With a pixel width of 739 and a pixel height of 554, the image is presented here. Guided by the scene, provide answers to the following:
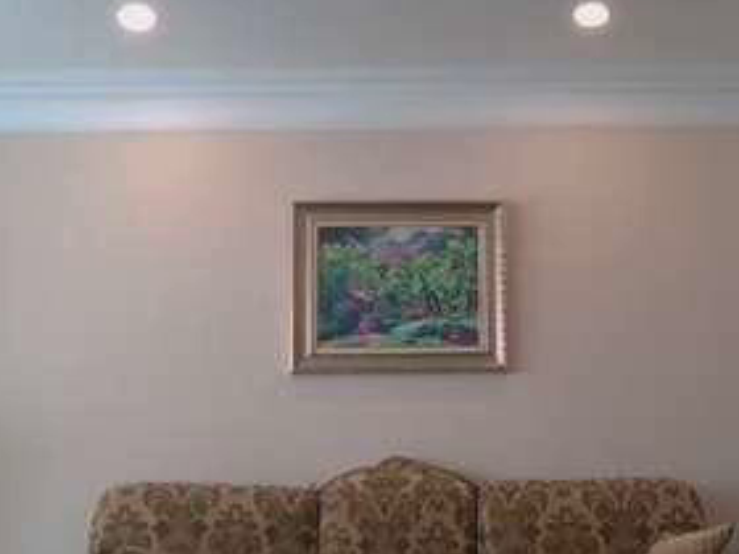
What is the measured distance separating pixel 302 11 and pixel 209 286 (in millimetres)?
1040

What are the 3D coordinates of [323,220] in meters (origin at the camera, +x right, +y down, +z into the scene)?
(-0.167, -0.206, 3.914)

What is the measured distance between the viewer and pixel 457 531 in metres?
3.372

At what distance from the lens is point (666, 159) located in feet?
12.948

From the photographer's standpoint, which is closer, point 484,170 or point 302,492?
point 302,492

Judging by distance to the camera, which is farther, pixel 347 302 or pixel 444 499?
pixel 347 302

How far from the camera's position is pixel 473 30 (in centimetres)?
370.5

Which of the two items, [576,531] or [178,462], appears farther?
[178,462]

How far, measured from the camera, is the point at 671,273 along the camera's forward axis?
383.9 centimetres

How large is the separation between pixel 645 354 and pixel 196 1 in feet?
6.567

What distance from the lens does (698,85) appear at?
3.974 meters

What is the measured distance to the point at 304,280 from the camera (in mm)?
3866

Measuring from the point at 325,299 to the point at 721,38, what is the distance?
68.09 inches

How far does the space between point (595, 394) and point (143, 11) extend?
2063 mm

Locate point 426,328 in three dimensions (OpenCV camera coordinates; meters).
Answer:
(0.214, 0.194, 3.817)

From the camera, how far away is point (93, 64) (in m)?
3.991

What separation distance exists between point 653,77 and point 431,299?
3.982ft

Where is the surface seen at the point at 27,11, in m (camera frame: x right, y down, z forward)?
(-1.139, -0.882, 3.605)

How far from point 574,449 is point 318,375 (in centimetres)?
97.2

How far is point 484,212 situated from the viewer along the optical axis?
389.3 centimetres

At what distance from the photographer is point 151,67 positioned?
157.85 inches
